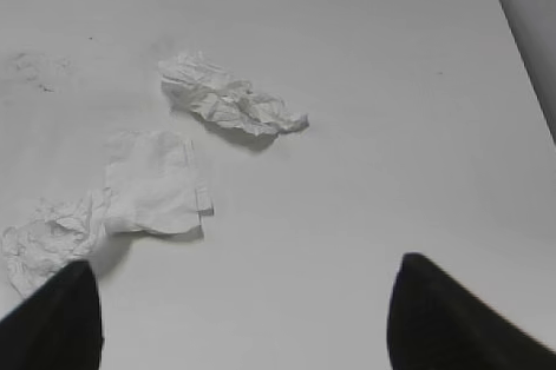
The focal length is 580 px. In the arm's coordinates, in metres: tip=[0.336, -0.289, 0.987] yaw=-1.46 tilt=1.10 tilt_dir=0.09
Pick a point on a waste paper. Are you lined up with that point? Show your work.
Waste paper: at (53, 243)
Where the gripper would land if it went straight down: below the image
Gap right in the image ≈ -0.104 m
Gap up in the image ≈ 0.132 m
Image right, in the arm's axes = (cos(yaw), sin(yaw)) = (cos(-1.46), sin(-1.46)) = (0.111, -0.994)
Image up, in the arm's axes = (-sin(yaw), cos(yaw)) = (0.994, 0.111)
Move = gap right × image right + gap up × image up = -0.104 × (0.111, -0.994) + 0.132 × (0.994, 0.111) = (0.120, 0.118) m
Goal = tip + move = (0.336, -0.289) + (0.120, 0.118) = (0.456, -0.171) m
Distance to move = √(0.120² + 0.118²) = 0.168 m
Lined up (within 0.02 m)? 0.168 ≥ 0.02, so no
